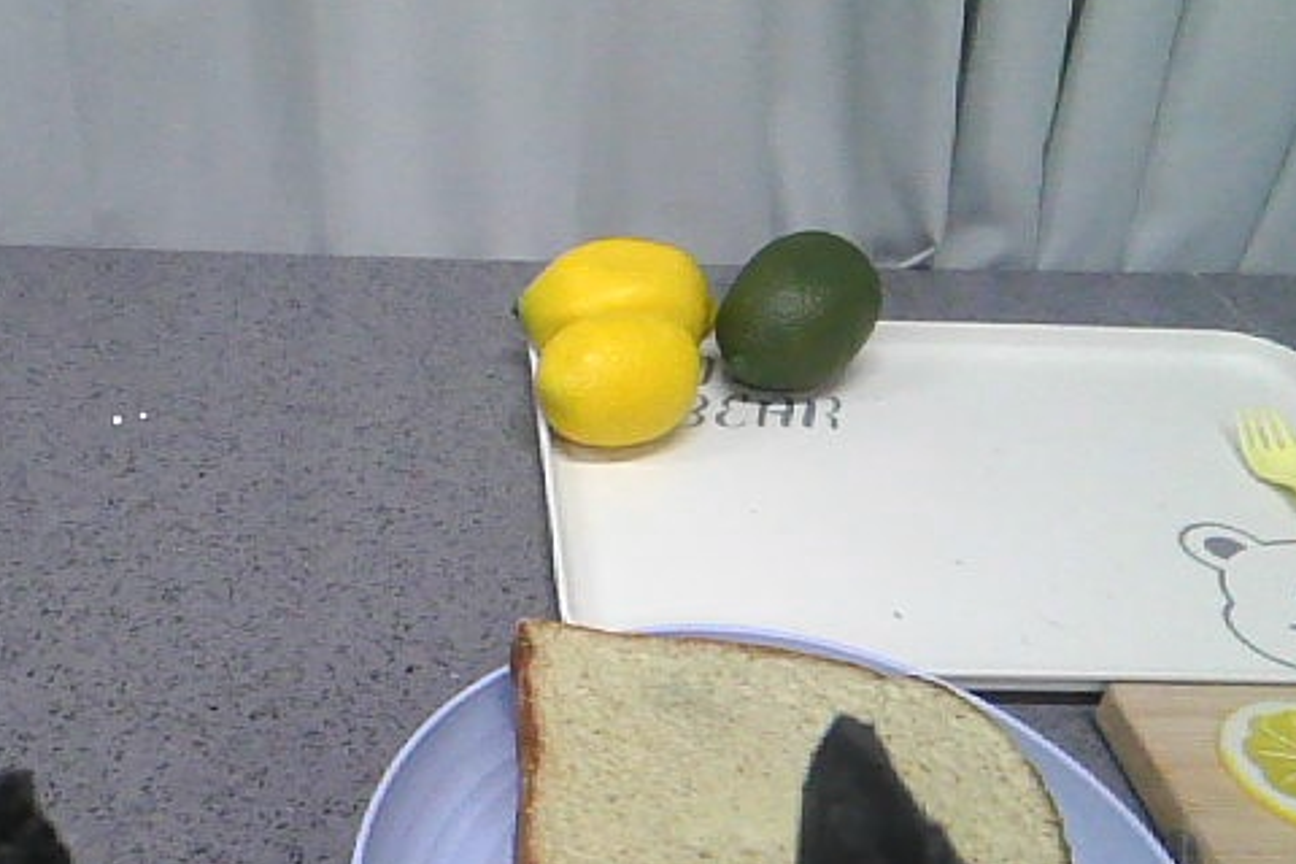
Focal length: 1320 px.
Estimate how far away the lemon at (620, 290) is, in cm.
59.6
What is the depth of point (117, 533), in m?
0.520
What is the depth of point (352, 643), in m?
0.471
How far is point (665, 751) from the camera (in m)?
0.348
